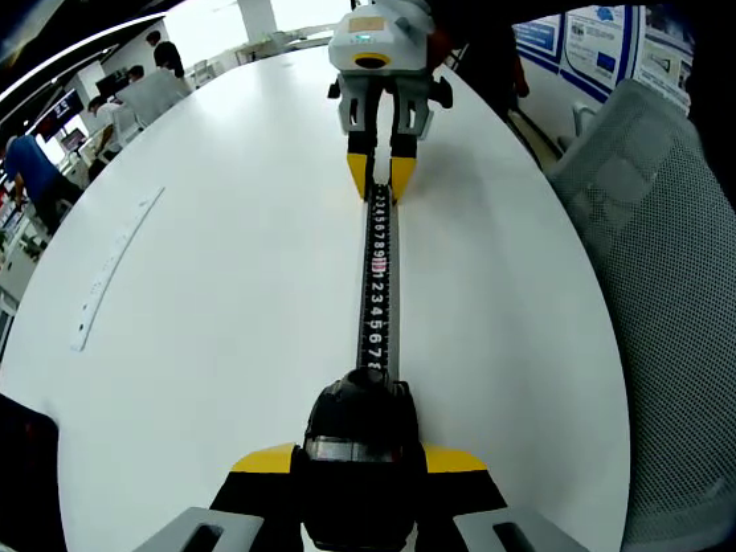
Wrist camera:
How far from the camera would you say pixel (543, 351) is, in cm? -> roughly 17.5 centimeters
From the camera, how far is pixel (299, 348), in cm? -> roughly 19.6 centimeters
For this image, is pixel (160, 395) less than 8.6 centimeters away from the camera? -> no
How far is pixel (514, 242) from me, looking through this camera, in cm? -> roughly 23.6 centimeters
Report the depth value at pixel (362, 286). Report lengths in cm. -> roughly 22.0 centimeters
